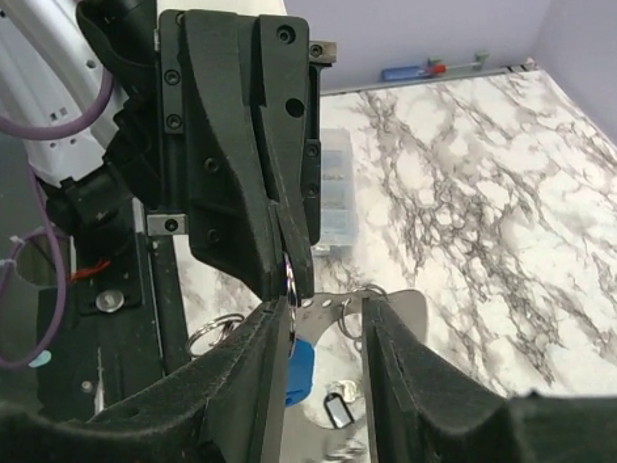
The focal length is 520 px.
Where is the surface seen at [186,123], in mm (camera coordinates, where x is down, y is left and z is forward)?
(-44, 50, 217)

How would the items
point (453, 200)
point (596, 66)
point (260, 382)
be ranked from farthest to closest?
point (596, 66) > point (453, 200) > point (260, 382)

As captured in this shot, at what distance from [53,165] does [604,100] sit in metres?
0.830

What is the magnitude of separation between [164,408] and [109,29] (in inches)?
10.00

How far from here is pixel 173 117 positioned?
221mm

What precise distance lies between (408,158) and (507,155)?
16.2 cm

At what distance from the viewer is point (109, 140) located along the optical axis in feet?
1.189

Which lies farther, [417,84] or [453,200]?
[417,84]

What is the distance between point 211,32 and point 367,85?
2.498 ft

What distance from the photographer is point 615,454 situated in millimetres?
29

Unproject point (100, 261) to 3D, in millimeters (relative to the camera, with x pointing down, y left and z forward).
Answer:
(36, 248, 629)

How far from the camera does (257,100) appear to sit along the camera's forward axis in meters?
0.212

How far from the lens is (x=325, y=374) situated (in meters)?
0.560

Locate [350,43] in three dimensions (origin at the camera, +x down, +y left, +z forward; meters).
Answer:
(-0.317, -0.072, 0.873)

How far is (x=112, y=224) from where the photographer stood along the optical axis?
60.6 cm

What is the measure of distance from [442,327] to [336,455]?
0.195 m

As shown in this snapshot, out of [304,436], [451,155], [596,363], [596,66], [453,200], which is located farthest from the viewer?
[596,66]

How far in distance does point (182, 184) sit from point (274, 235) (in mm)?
77

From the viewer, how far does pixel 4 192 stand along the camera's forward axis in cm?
71.0

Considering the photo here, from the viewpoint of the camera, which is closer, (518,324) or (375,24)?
(518,324)

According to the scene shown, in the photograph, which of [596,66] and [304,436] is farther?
[596,66]

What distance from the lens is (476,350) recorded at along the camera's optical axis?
1.907ft

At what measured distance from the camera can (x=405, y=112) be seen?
33.24 inches
